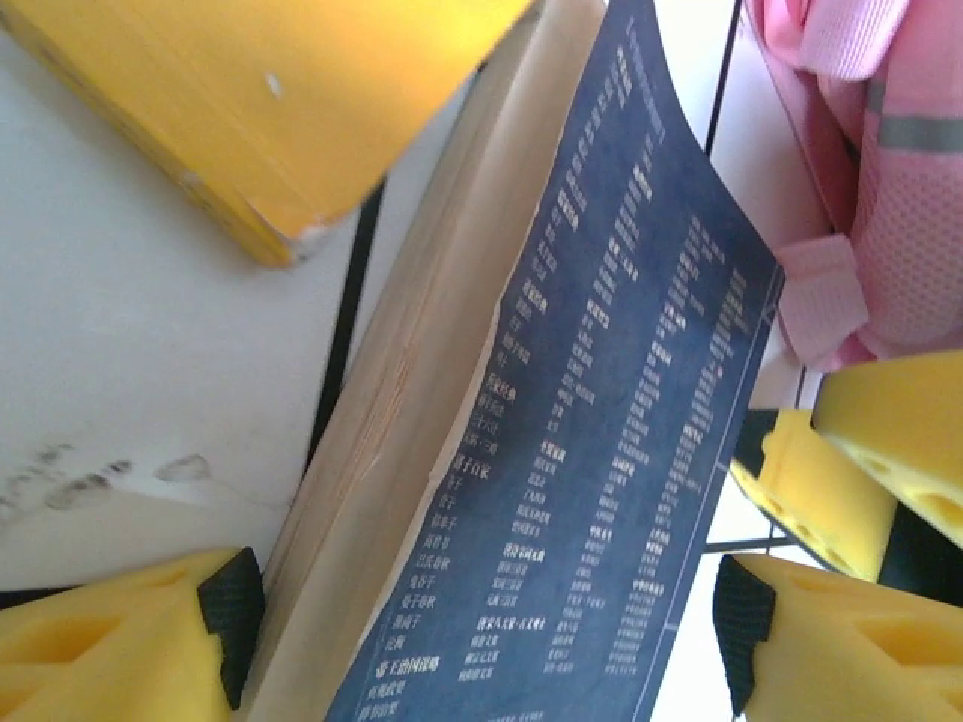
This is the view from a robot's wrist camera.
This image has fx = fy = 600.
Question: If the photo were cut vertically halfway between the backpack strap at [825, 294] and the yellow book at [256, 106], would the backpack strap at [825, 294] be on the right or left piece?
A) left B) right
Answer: B

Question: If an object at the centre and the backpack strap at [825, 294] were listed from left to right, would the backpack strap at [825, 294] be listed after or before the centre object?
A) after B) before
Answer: A

